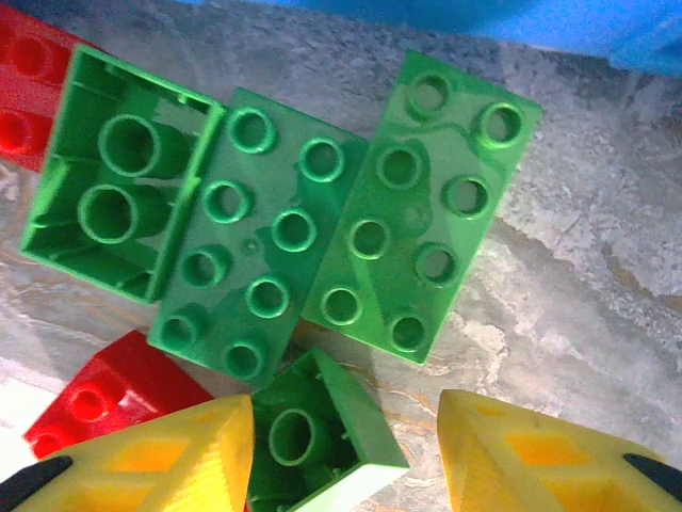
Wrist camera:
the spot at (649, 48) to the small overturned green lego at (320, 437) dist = 10.4 cm
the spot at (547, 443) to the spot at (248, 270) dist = 6.7 cm
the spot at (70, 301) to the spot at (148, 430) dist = 6.6 cm
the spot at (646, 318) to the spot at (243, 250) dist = 10.9 cm
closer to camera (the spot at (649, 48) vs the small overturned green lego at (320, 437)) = The spot at (649, 48)
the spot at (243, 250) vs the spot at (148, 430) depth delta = 2.0 cm
